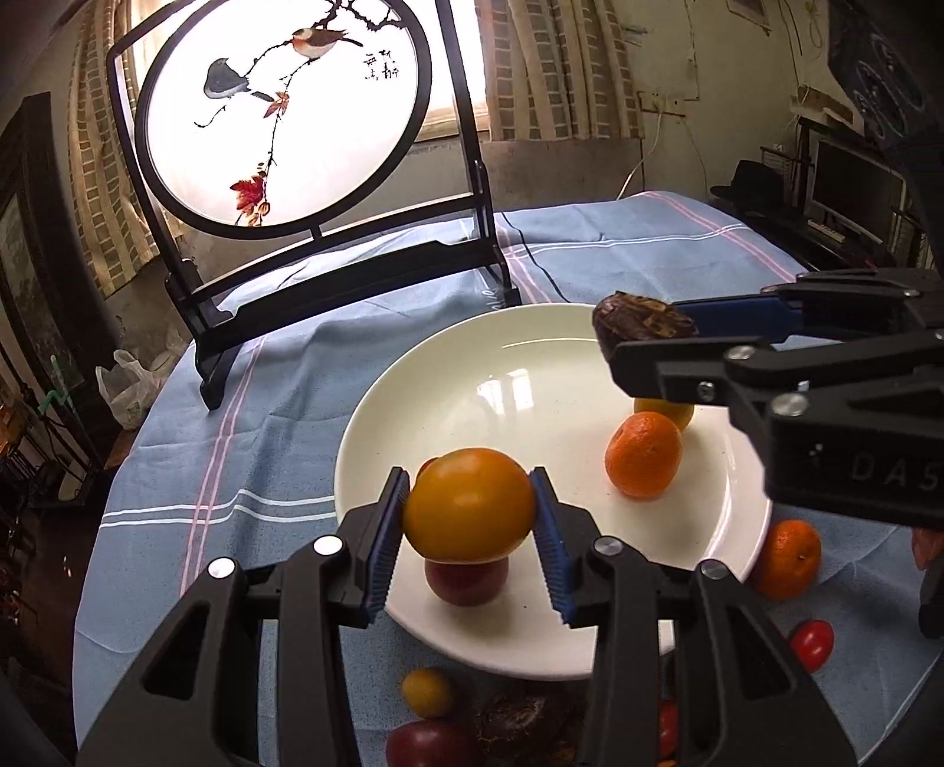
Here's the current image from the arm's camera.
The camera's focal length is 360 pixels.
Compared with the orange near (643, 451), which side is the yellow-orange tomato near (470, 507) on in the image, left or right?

left

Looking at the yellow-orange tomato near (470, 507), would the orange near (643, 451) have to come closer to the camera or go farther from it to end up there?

closer

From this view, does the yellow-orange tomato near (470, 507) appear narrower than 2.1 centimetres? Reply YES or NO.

NO

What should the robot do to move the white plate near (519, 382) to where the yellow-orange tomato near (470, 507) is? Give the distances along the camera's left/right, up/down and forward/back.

left by 3.7 centimetres, then down by 3.7 centimetres, then back by 16.9 centimetres

